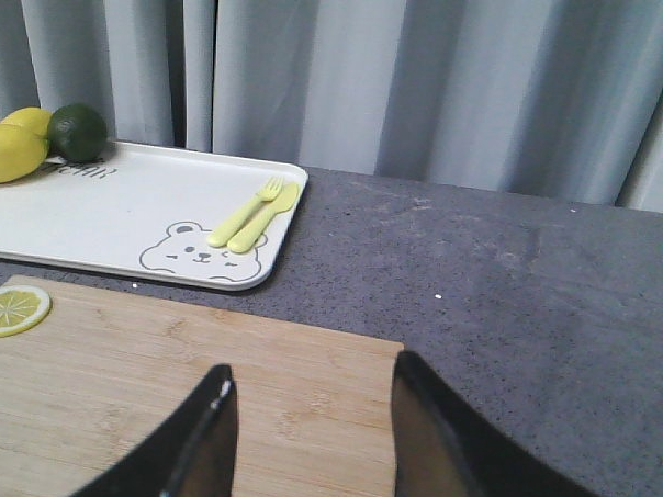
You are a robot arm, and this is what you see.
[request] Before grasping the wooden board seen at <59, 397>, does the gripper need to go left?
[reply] Yes
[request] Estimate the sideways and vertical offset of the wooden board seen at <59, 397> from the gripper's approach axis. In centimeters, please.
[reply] left by 16.3; down by 13.9
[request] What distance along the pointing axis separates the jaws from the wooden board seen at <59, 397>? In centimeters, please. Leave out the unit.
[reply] 19.3
